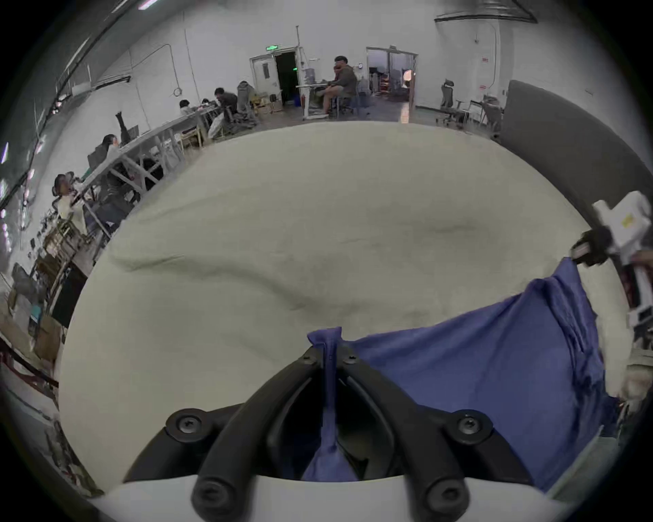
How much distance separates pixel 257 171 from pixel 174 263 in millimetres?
346

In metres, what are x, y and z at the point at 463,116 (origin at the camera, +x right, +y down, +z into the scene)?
(3.407, -3.619, 3.097)

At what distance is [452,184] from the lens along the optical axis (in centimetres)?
40.3

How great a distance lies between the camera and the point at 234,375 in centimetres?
18.0

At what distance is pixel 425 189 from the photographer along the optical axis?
1.264 ft

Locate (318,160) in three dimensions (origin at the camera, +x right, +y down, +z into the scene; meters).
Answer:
(-0.025, -0.291, 0.509)

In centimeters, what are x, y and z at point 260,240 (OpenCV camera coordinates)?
(-11.1, -3.6, 31.1)

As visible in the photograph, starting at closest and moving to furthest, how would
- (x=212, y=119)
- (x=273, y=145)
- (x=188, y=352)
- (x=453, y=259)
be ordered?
(x=188, y=352) < (x=453, y=259) < (x=273, y=145) < (x=212, y=119)

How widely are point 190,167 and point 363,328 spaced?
0.968m

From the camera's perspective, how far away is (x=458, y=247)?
0.899 ft

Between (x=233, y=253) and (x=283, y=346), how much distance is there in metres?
0.177

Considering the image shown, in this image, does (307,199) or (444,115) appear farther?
(444,115)

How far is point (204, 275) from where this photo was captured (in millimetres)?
271

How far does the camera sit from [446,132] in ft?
2.604

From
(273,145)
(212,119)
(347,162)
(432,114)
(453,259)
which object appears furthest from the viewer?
(432,114)

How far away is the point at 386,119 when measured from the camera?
325.6 cm

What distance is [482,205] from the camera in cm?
34.7

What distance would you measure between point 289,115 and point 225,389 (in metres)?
5.354

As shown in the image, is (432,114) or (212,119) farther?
(432,114)

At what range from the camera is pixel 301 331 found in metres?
0.213

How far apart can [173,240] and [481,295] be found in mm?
578

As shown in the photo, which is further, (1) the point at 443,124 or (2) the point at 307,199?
(1) the point at 443,124

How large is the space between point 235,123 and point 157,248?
4.386 meters
